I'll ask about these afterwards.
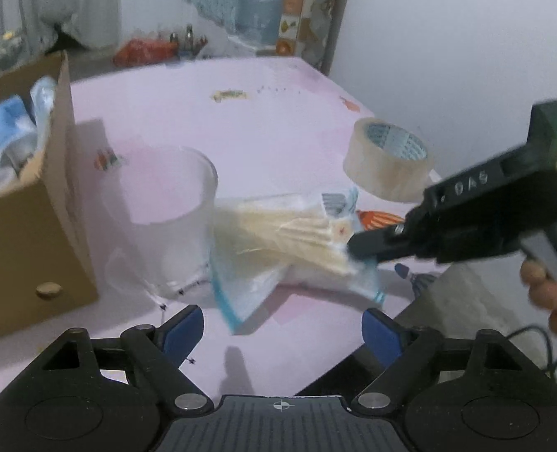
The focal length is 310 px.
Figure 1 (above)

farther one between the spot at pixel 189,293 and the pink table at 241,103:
pink table at 241,103
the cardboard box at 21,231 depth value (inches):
5
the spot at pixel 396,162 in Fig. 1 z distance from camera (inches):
11
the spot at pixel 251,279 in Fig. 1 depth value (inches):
8
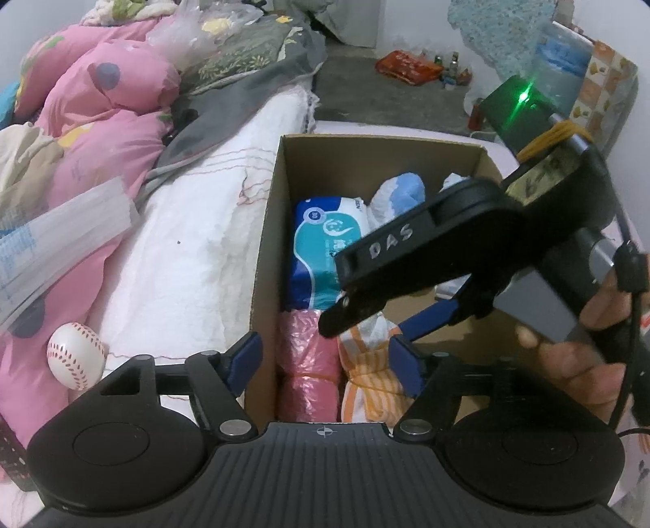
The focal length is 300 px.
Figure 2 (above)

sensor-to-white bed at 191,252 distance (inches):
9
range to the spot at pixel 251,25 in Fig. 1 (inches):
42
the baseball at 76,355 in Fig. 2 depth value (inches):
7
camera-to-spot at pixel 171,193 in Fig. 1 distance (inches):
8
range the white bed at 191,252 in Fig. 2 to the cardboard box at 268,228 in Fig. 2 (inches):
3
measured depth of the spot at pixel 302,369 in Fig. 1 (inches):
7
